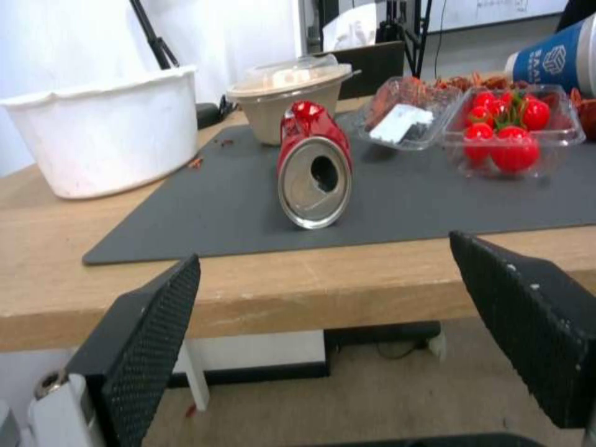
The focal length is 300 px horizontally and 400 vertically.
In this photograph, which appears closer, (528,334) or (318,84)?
(528,334)

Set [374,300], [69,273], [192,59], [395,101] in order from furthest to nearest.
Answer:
[192,59], [395,101], [69,273], [374,300]

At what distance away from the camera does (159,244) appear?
24.7 cm

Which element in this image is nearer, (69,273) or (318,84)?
(69,273)

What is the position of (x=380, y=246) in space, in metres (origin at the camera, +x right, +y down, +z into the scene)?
(0.056, 0.011, 0.204)

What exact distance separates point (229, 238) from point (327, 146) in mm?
93

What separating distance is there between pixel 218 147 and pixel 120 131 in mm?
157

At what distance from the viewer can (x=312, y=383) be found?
3.563ft

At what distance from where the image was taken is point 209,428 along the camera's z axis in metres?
1.012

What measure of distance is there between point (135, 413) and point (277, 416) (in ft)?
3.388

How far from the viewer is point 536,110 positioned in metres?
0.302

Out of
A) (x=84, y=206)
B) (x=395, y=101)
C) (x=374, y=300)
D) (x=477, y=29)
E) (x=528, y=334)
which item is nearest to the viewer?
(x=528, y=334)

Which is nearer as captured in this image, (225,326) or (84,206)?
(225,326)

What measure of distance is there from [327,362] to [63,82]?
1.018m

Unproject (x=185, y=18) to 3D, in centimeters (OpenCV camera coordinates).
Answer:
(-27.1, -37.5, 73.1)

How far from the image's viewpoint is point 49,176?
35.7 centimetres

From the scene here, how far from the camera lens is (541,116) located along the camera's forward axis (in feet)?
0.988

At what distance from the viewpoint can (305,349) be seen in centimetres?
107.8

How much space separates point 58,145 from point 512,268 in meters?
0.406

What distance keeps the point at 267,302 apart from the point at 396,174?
0.176m

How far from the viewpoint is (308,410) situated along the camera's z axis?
1006mm

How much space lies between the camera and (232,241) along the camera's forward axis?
0.770 feet

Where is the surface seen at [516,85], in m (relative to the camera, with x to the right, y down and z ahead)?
(0.304, -0.145, 0.418)
